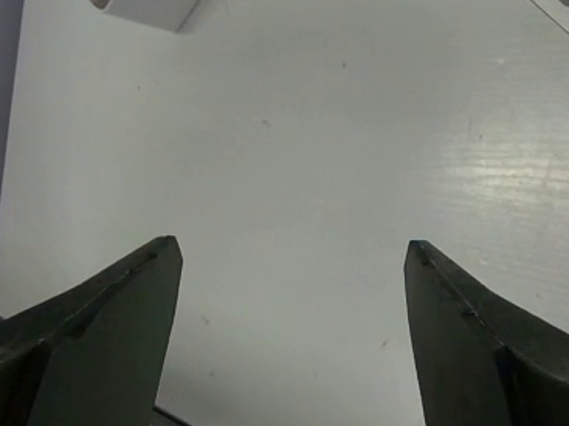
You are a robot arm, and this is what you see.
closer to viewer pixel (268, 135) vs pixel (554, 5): pixel (554, 5)
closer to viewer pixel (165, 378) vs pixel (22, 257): pixel (165, 378)
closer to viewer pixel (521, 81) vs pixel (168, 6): pixel (521, 81)
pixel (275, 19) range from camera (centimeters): 43.9
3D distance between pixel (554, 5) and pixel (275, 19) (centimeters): 21.5
